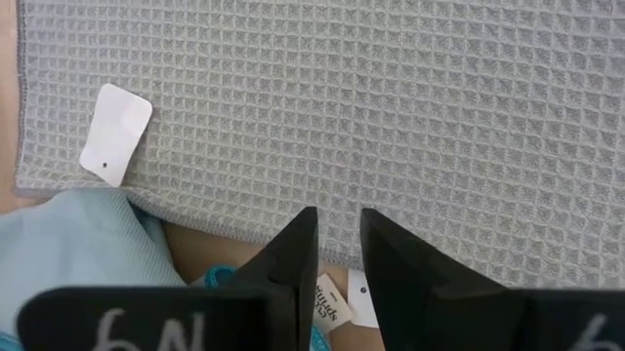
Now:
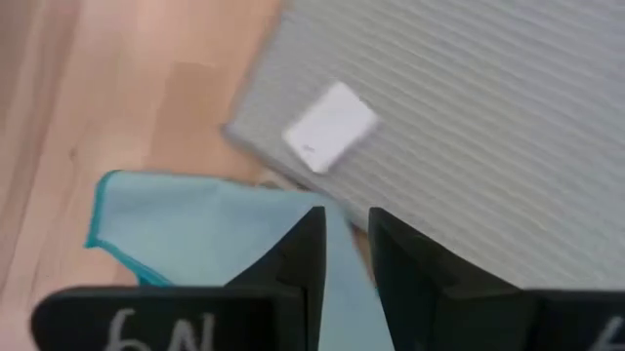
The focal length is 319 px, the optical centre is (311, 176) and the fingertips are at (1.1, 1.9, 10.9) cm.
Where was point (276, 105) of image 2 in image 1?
[60, 142]
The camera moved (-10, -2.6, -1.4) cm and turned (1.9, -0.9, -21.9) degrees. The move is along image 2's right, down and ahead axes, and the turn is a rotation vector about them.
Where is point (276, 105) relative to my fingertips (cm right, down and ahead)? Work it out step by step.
Match in image 1: (60, 142)
Lens distortion: small
Corrected for the turn = (60, 142) rotated by (-1.9, 0.9, 21.9) degrees = (98, 64)
Disparity in x = 98 - 276 = -178 px
Pixels from centre = 98 - 311 = -213 px
Depth = (focal length * move right - pixels from centre * move ahead) / disparity = (319 * (-10) - (-213) * (-1.4)) / (-178) = (-3190 - 298.2) / (-178) = -3488.2 / (-178) = 19.6 cm
Right of the camera = (x - centre x) * depth / focal length = (276 - 311) * 19.6 / 319 = -2.2 cm
Down from the camera = (y - centre y) * depth / focal length = (105 - 176) * 19.6 / 319 = -4.4 cm
Offset = (right, down, depth) - fingertips = (-2.2, -4.4, 19.6) - (1.1, 1.9, 10.9) = (-3.3, -6.3, 8.7) cm
Between the fingers? no
